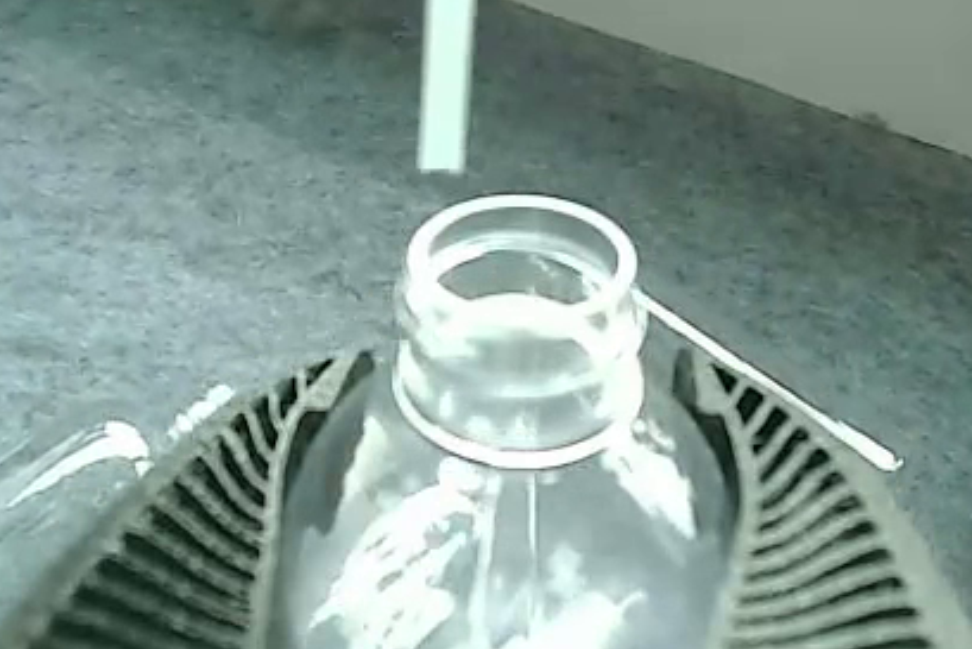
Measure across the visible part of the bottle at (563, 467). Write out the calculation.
True span ≈ 4.5 cm
Edge pixels: (300, 467), (718, 467)
Span in pixels = 718 - 300 = 418 px
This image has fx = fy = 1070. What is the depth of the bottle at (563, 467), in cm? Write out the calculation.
Distance = focal length * true span / span in pixels = 1070 * 4.5 / 418 = 11.5 cm
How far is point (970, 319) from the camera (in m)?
0.357
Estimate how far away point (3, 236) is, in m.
0.313
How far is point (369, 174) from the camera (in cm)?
37.0
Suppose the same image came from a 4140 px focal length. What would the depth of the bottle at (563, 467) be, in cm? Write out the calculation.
Distance = focal length * true span / span in pixels = 4140 * 4.5 / 418 = 44.6 cm
